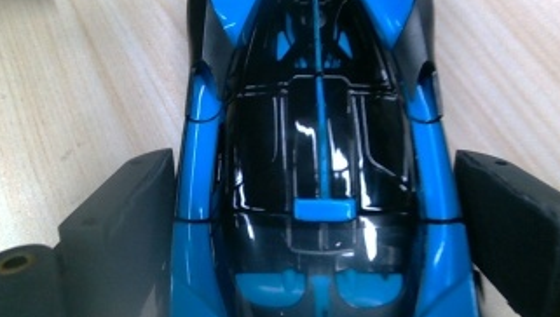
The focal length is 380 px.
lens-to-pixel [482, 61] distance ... 0.124 m
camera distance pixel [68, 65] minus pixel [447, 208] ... 0.050 m
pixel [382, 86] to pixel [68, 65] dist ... 0.103 m
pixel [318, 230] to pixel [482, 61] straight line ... 0.092 m
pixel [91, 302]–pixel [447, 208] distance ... 0.066 m
